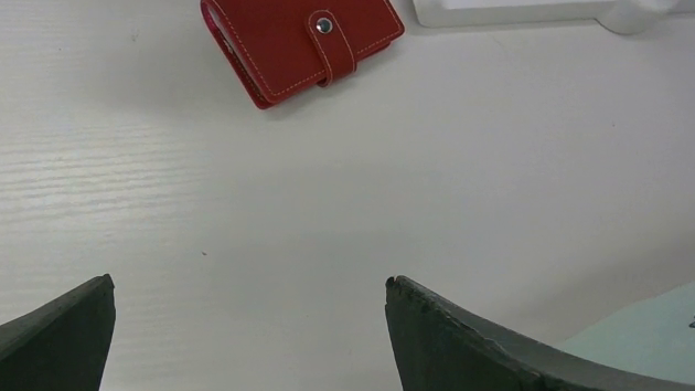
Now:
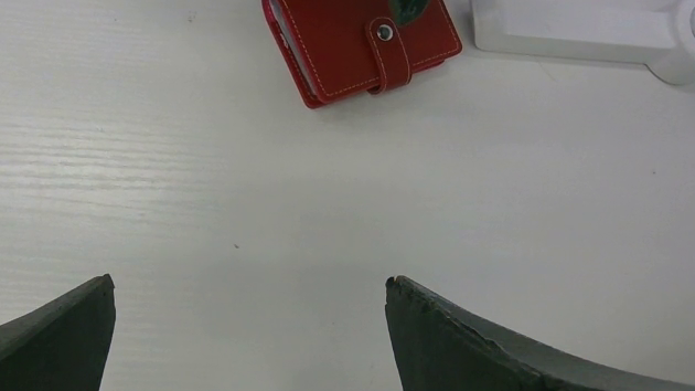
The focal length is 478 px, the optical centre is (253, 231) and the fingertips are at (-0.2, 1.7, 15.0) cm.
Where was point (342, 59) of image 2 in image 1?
[285, 56]
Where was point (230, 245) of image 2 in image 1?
[199, 252]
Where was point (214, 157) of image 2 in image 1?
[174, 170]
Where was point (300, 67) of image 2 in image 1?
[246, 71]
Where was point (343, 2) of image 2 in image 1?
[280, 1]
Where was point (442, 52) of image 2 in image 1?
[385, 35]
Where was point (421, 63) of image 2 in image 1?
[366, 50]
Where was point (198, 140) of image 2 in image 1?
[155, 156]
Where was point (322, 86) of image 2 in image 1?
[268, 87]
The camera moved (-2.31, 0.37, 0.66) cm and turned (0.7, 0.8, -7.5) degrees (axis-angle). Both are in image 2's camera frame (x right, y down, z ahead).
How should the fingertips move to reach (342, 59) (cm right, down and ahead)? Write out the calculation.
Match in image 1: (285, 56)
Lens distortion: small
With the camera's turn undone = (285, 56) rotated by (-0.7, -0.8, 7.5) degrees = (300, 68)
Shift in x = 300 - 342 = -42 px
Pixels from centre = 300 - 253 = 47 px
Depth = (focal length * move right - pixels from centre * move ahead) / shift = (478 * (-2.31) - 47 * 0.66) / (-42) = (-1104.18 - 31.02) / (-42) = -1135.2 / (-42) = 27.0 cm
Right of the camera = (x - centre x) * depth / focal length = (342 - 253) * 27.0 / 478 = 5.0 cm
Down from the camera = (y - centre y) * depth / focal length = (59 - 231) * 27.0 / 478 = -9.7 cm
From the fingertips = (right, down, depth) - fingertips = (5.0, -9.7, 27.0) - (-0.2, 1.7, 15.0) = (5.2, -11.4, 12.0) cm
Between the fingers? no
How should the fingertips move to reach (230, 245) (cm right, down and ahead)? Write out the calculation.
Match in image 1: (199, 252)
Lens distortion: small
With the camera's turn undone = (199, 252) rotated by (-0.7, -0.8, 7.5) degrees = (190, 250)
Shift in x = 190 - 230 = -40 px
Pixels from centre = 190 - 253 = -63 px
Depth = (focal length * move right - pixels from centre * move ahead) / shift = (478 * (-2.31) - (-63) * 0.66) / (-40) = (-1104.18 - (-41.58)) / (-40) = -1062.6 / (-40) = 26.6 cm
Right of the camera = (x - centre x) * depth / focal length = (230 - 253) * 26.6 / 478 = -1.3 cm
Down from the camera = (y - centre y) * depth / focal length = (245 - 231) * 26.6 / 478 = 0.8 cm
From the fingertips = (right, down, depth) - fingertips = (-1.3, 0.8, 26.6) - (-0.2, 1.7, 15.0) = (-1.1, -0.9, 11.6) cm
Between the fingers? no
